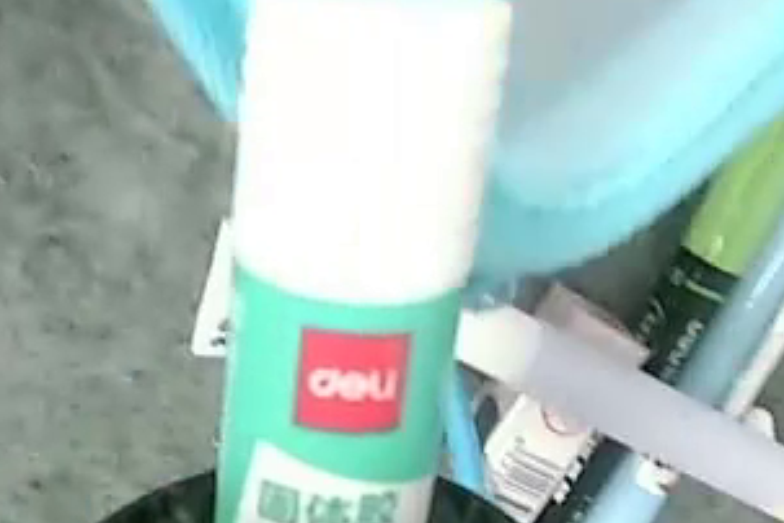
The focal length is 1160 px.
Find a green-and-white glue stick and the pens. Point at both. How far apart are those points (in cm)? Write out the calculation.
Green-and-white glue stick: at (337, 223), depth ~ 9.8 cm
Pens: at (746, 306), depth ~ 20.0 cm
Gap across the image ~ 6.6 cm
Depth gap = 20.0 - 9.8 = 10.2 cm
Total distance = sqrt(gap across the image**2 + depth gap**2) = sqrt(6.6**2 + 10.2**2) = 12.1 cm
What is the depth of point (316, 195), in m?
0.10
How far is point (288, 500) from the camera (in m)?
0.11
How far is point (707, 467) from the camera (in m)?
0.21
